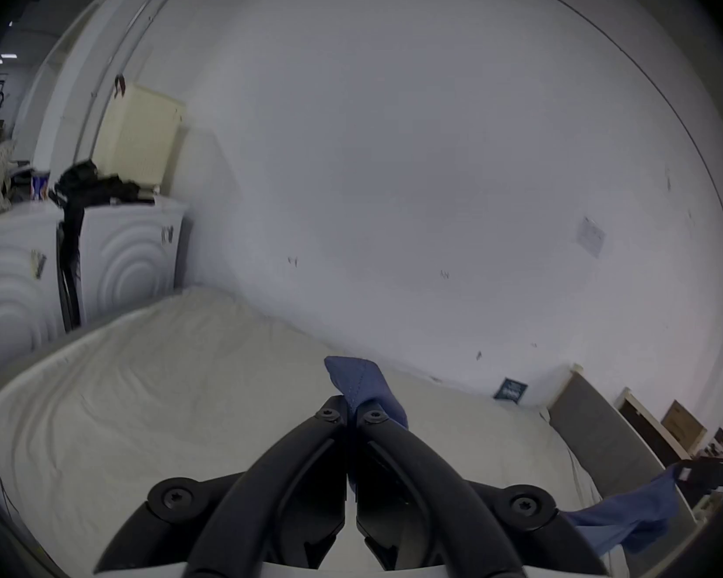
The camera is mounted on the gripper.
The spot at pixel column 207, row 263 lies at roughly 45.2 inches from the camera.
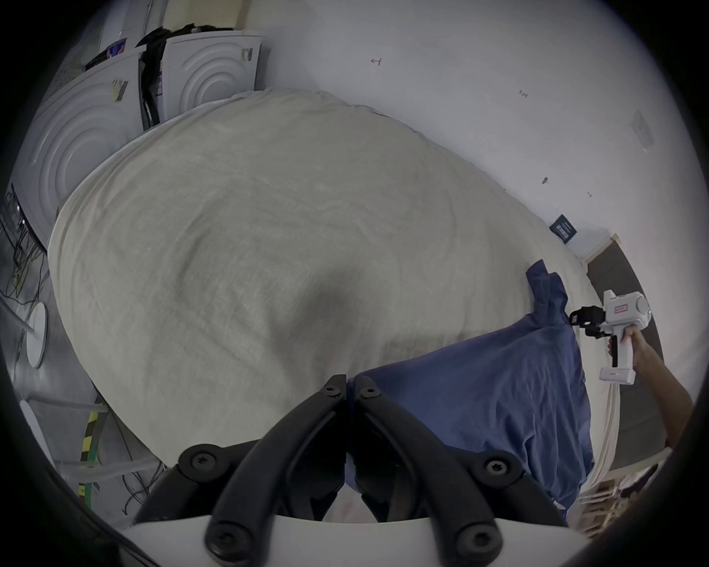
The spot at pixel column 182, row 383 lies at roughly 5.2 inches from the camera.
